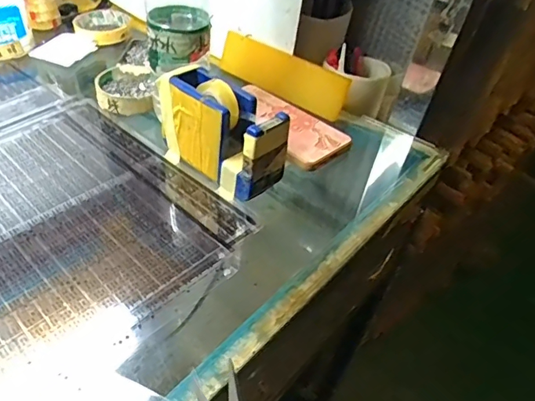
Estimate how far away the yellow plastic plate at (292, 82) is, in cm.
57.9
